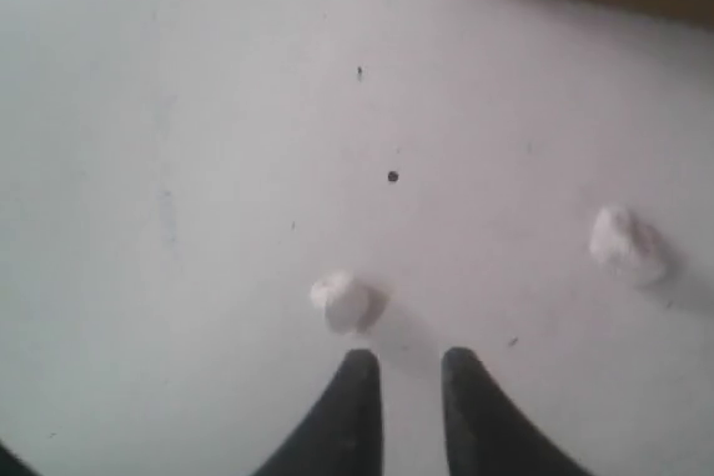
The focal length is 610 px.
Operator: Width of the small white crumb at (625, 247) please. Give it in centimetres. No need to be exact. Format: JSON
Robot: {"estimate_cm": 2}
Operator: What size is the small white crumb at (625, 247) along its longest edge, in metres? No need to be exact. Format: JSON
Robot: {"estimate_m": 0.03}
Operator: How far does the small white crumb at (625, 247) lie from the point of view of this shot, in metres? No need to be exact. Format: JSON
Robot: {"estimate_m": 0.21}
